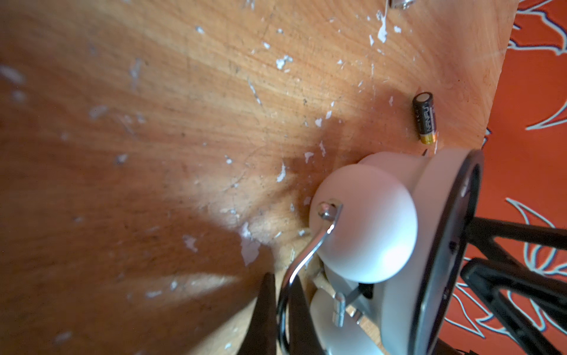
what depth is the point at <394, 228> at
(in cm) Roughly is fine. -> 8 centimetres
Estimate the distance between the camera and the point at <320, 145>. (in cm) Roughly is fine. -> 11 centimetres
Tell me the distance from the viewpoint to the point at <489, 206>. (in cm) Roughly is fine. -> 52 centimetres
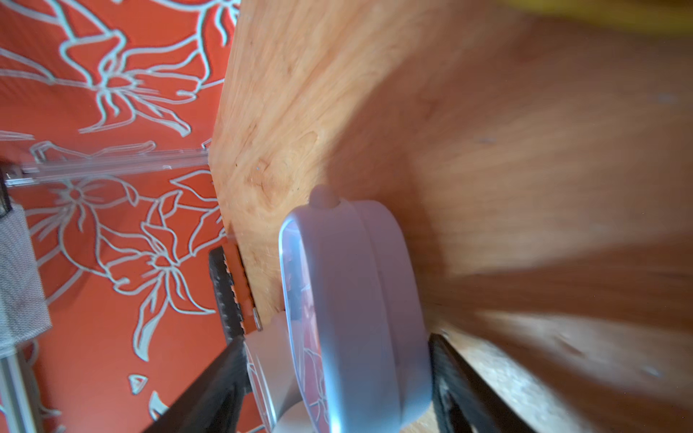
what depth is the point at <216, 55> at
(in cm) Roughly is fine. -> 34 centimetres
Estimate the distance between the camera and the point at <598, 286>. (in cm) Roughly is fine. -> 6 centimetres
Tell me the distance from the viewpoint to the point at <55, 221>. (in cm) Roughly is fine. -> 53 centimetres
